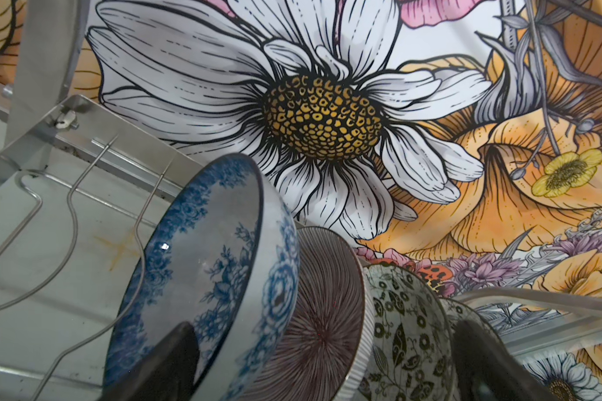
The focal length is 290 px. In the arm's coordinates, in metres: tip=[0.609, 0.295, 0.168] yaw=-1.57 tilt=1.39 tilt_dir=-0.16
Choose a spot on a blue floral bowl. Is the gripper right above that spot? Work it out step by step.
Blue floral bowl: pixel (243, 315)
Spot straight below the gripper: (269, 366)
Error right in the image ~ -0.019 m
Error up in the image ~ 0.009 m
Image right, in the arm's axes = (cos(yaw), sin(yaw)) = (cos(-1.57), sin(-1.57)) = (0.001, -1.000)
Image up, in the arm's axes = (-sin(yaw), cos(yaw)) = (1.000, 0.001)
Move = error right * image right + error up * image up = -0.019 * (0.001, -1.000) + 0.009 * (1.000, 0.001) = (0.009, 0.019) m
Target = tip + move = (0.609, 0.295) + (0.009, 0.019) = (0.618, 0.314) m
Distance to move = sqrt(0.009**2 + 0.019**2) = 0.021 m
Lined up (within 0.02 m)? 0.021 >= 0.02, so no
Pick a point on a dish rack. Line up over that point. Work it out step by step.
Dish rack: pixel (34, 306)
Spot straight below the gripper: (269, 366)
Error right in the image ~ -0.083 m
Error up in the image ~ 0.041 m
Image right, in the arm's axes = (cos(yaw), sin(yaw)) = (cos(-1.57), sin(-1.57)) = (0.001, -1.000)
Image up, in the arm's axes = (-sin(yaw), cos(yaw)) = (1.000, 0.001)
Move = error right * image right + error up * image up = -0.083 * (0.001, -1.000) + 0.041 * (1.000, 0.001) = (0.041, 0.083) m
Target = tip + move = (0.609, 0.295) + (0.041, 0.083) = (0.650, 0.378) m
Distance to move = sqrt(0.041**2 + 0.083**2) = 0.093 m
Lined up before the move (within 0.02 m)? 0.093 >= 0.02, so no
